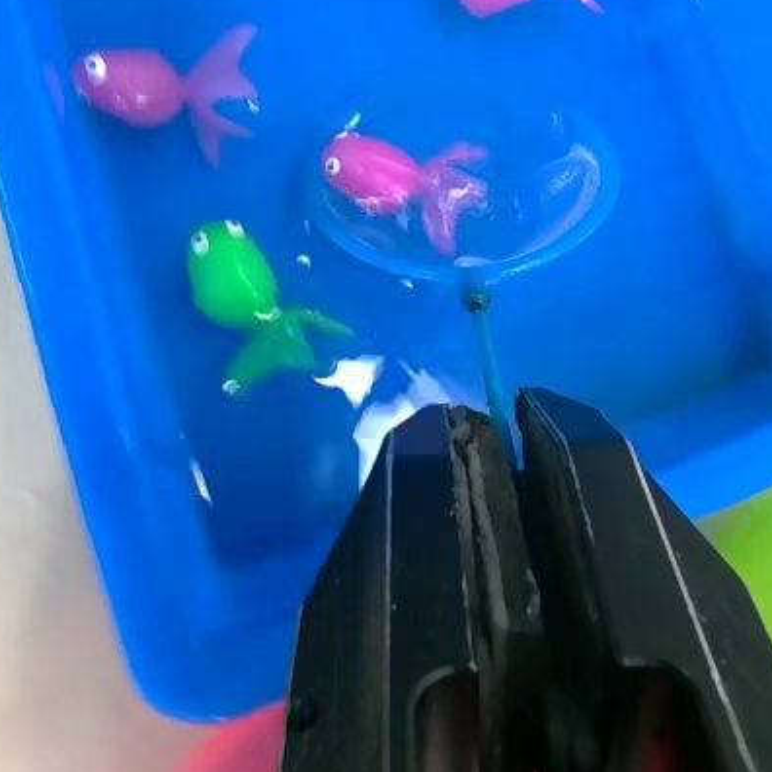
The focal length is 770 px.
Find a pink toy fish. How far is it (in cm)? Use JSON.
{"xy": [390, 172], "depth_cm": 17.9}
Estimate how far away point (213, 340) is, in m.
0.162
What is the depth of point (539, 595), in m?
0.065
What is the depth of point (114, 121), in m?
0.166
